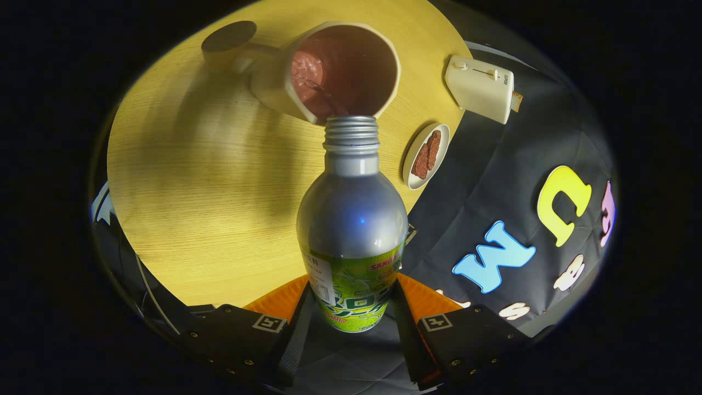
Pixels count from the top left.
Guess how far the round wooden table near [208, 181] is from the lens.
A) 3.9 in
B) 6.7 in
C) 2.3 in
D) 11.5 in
B
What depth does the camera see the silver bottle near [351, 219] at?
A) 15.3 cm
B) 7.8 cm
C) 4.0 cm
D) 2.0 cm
B
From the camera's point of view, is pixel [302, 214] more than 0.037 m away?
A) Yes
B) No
A
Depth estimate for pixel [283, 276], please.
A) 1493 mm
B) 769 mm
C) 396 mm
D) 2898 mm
C
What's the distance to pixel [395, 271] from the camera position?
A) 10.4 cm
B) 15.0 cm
A
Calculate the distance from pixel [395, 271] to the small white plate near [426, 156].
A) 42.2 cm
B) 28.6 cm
A
